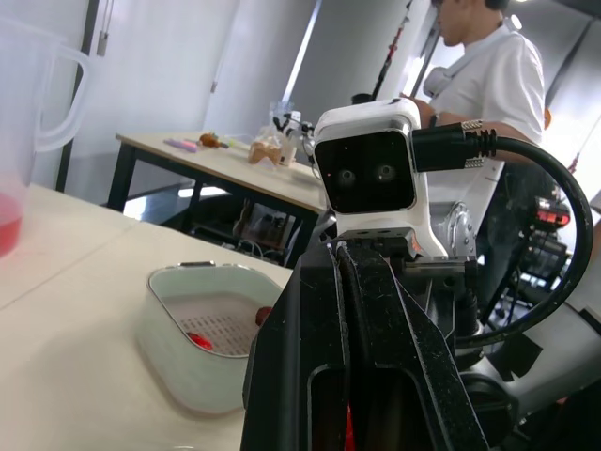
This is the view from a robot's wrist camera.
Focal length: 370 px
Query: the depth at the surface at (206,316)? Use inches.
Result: 16.0 in
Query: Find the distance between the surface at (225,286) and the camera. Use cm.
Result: 45.4 cm
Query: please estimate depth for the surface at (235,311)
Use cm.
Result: 43.6 cm
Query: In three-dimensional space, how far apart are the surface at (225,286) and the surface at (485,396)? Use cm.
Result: 29.6 cm
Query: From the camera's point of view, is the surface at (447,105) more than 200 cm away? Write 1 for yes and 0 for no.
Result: 0
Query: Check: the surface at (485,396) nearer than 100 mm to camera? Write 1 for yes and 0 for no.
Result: 0
